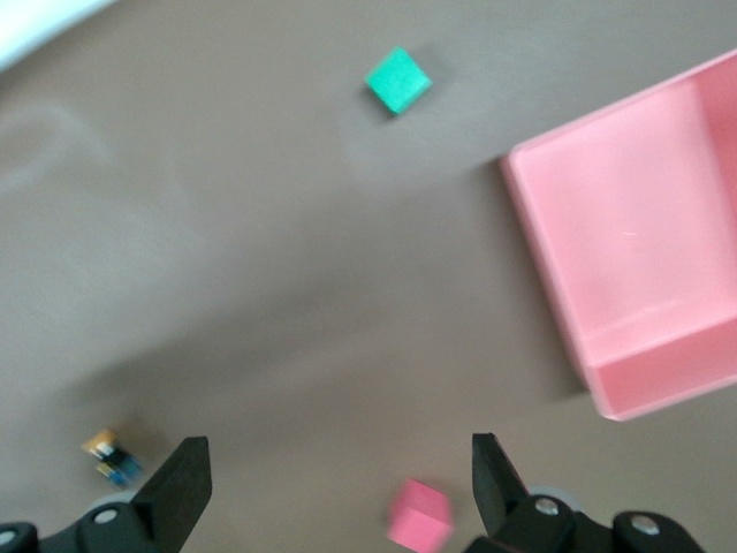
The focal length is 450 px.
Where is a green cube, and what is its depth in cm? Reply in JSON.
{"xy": [400, 78], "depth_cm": 47.4}
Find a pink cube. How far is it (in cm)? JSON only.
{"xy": [417, 514], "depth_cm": 58.2}
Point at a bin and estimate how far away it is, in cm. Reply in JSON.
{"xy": [645, 265], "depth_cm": 54.8}
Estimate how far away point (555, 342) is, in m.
0.581
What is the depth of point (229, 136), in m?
0.540
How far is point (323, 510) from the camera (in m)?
0.671
